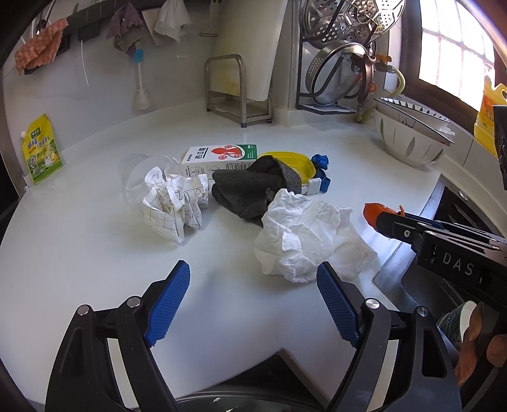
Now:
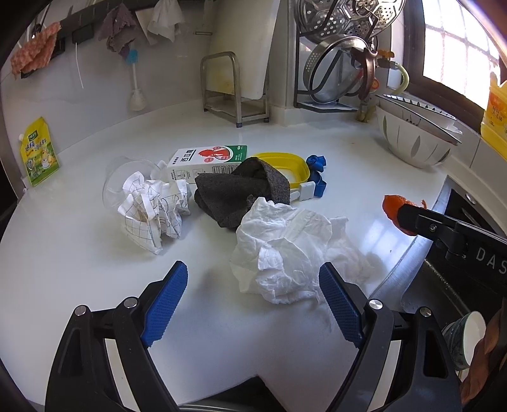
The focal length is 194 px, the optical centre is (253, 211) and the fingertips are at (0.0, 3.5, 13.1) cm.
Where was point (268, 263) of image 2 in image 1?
[290, 245]
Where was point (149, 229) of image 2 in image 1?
[173, 220]
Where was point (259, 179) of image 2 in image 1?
[274, 174]
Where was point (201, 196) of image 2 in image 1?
[219, 190]
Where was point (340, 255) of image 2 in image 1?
[347, 242]
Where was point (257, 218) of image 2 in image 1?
[281, 206]
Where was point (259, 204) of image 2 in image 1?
[283, 194]
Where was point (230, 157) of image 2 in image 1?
[242, 155]
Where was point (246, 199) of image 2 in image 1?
[265, 192]
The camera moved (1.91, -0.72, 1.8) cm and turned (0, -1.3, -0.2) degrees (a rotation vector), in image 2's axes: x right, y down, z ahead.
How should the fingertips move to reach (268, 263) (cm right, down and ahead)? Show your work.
Same point in image 1: (290, 245)
Lens distortion: small
Corrected for the turn = (290, 245) rotated by (0, 1.3, 0.2) degrees = (294, 245)
Parallax in x = 294 − 268 = 26 px
Pixels from centre = 294 − 253 = 41 px
Depth = (focal length × move right − pixels from centre × move ahead) / parallax = (194 × 1.91 − 41 × 1.8) / 26 = (370.54 − 73.8) / 26 = 296.74 / 26 = 11.4 cm
Right of the camera = (x − centre x) × depth / focal length = (268 − 253) × 11.4 / 194 = 0.9 cm
Down from the camera = (y − centre y) × depth / focal length = (263 − 211) × 11.4 / 194 = 3.1 cm
Offset = (right, down, depth) − fingertips = (0.9, 3.1, 11.4) − (0.0, 3.5, 13.1) = (0.9, -0.4, -1.7) cm
Between the fingers? yes
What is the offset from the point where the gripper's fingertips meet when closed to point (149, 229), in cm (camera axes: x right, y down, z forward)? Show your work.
Same point in image 1: (173, 220)
Lens distortion: too large to triangulate
Depth ≈ 13.9 cm
Right of the camera ≈ -8.4 cm
Down from the camera ≈ 1.4 cm
Offset = (right, down, depth) − fingertips = (-8.4, 1.4, 13.9) − (0.0, 3.5, 13.1) = (-8.4, -2.1, 0.8) cm
Between the fingers? no
